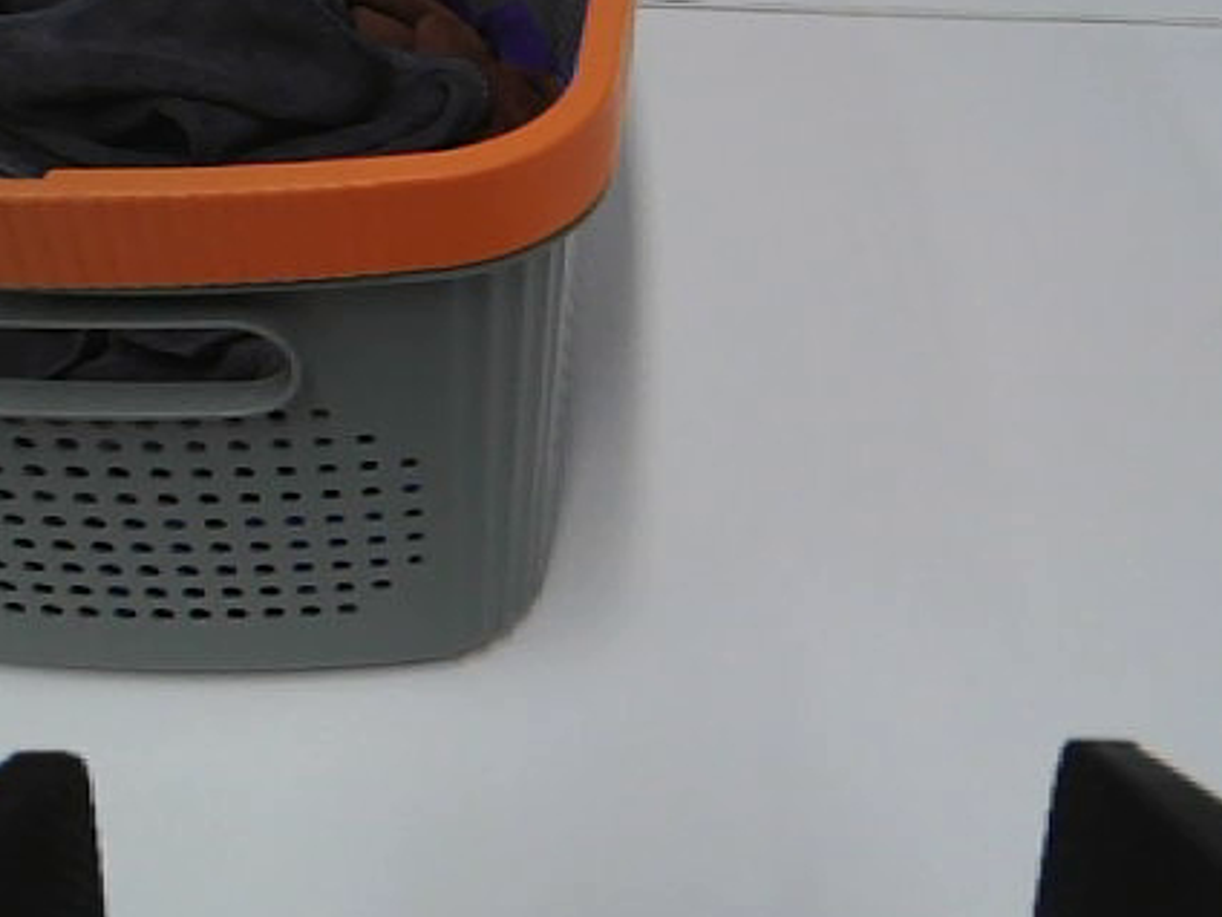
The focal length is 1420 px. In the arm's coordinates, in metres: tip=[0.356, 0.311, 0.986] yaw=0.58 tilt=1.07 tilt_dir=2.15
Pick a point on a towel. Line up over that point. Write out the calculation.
Towel: pixel (157, 47)
Spot straight below the gripper: below the image
Offset right in the image: about -0.127 m
Offset up in the image: about 0.343 m
Image right, in the arm's axes = (cos(yaw), sin(yaw)) = (cos(0.58), sin(0.58)) = (0.836, 0.548)
Image up, in the arm's axes = (-sin(yaw), cos(yaw)) = (-0.548, 0.836)
Move = offset right * image right + offset up * image up = -0.127 * (0.836, 0.548) + 0.343 * (-0.548, 0.836) = (-0.294, 0.217) m
Goal = tip + move = (0.356, 0.311) + (-0.294, 0.217) = (0.062, 0.528) m
Length of the move = sqrt((-0.294)^2 + 0.217^2) = 0.365 m
Lined up already (within 0.02 m)? 0.365 >= 0.02, so no
